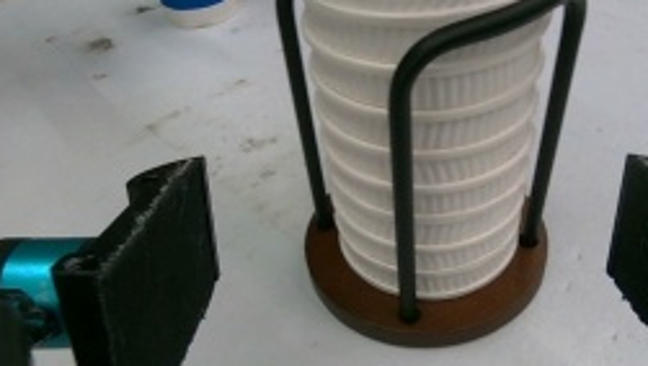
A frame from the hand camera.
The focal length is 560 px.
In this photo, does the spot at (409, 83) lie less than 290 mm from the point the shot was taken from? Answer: yes
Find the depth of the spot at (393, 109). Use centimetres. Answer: 14.9
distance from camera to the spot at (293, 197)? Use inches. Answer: 11.5
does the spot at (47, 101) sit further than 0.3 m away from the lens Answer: yes
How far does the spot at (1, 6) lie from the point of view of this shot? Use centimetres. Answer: 56.3
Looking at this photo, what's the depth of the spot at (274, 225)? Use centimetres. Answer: 27.9
